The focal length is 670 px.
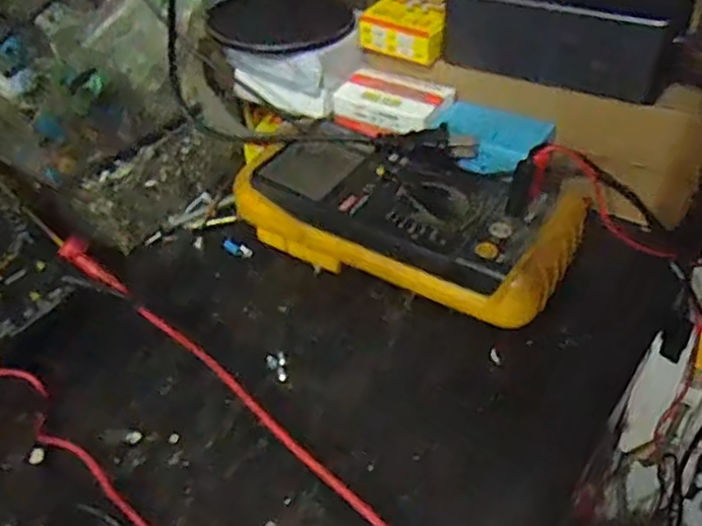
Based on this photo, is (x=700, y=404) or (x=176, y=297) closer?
(x=176, y=297)

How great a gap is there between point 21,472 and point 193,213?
197 millimetres

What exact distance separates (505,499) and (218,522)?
0.122m

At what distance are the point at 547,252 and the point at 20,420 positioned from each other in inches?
10.89

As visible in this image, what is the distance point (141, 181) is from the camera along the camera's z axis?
424 millimetres

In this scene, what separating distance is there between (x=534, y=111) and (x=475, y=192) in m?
0.067

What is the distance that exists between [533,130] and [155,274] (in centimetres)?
24.6

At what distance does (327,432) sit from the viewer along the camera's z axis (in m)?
0.312

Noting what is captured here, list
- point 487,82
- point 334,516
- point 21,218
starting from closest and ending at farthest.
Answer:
1. point 334,516
2. point 21,218
3. point 487,82

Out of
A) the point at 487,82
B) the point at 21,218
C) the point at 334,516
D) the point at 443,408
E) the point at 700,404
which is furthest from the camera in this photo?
the point at 700,404

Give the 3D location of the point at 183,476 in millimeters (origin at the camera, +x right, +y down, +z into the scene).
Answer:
(-75, 96, 302)

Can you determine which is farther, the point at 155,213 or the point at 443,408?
the point at 155,213

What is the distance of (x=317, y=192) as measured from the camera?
384mm

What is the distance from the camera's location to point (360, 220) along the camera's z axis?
36.8 cm

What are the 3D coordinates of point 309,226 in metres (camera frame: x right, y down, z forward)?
(-0.024, -0.020, 0.379)

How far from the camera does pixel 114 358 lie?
0.350 m

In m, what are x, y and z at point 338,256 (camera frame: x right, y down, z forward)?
(-0.007, -0.004, 0.379)

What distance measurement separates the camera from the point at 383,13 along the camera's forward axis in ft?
1.420

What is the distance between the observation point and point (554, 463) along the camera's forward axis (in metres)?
0.302

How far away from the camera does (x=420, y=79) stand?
43.4 centimetres

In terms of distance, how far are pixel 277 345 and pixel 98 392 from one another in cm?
9.3

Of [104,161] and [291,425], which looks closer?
[291,425]

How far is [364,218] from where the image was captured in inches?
14.44
